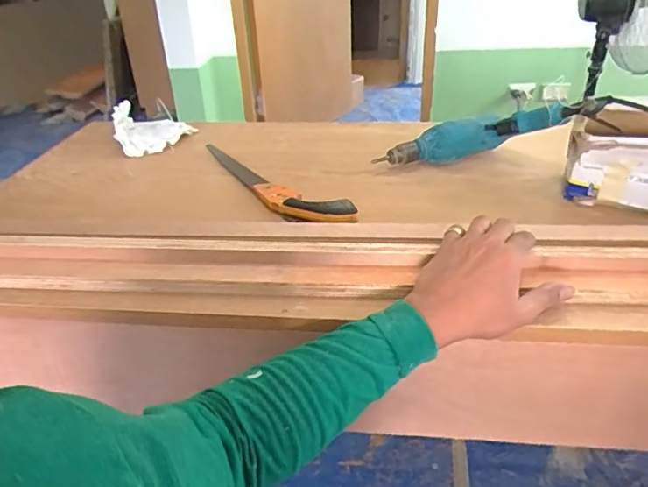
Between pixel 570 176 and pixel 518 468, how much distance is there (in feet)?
2.182

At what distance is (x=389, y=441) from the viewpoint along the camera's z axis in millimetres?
1107

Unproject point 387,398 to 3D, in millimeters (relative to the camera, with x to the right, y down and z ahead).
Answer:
(70, 171, 558)

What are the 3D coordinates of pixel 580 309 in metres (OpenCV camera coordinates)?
(0.252, 0.065, 0.499)

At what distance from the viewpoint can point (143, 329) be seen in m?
0.540

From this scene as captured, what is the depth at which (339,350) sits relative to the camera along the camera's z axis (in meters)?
0.448

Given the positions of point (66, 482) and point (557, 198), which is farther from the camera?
point (557, 198)

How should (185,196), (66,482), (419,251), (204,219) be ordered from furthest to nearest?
(185,196) → (204,219) → (419,251) → (66,482)

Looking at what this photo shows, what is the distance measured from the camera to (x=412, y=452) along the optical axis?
108.5 cm

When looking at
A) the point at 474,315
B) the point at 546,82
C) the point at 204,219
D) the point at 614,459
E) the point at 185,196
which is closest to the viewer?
the point at 474,315

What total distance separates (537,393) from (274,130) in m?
0.678

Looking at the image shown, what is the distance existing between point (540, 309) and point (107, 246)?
1.527 ft

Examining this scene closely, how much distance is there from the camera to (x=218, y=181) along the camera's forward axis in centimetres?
80.0

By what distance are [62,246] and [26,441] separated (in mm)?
454

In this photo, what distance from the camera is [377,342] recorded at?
0.442 meters

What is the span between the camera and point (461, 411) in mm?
559

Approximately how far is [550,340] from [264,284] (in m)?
0.293

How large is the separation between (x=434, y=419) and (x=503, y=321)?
170 mm

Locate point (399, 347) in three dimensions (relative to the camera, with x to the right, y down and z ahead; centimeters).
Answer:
(6.6, 9.1, 44.4)

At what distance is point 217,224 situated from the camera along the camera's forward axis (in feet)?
2.118

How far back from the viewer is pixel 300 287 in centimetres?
53.1

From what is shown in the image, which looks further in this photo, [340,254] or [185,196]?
[185,196]
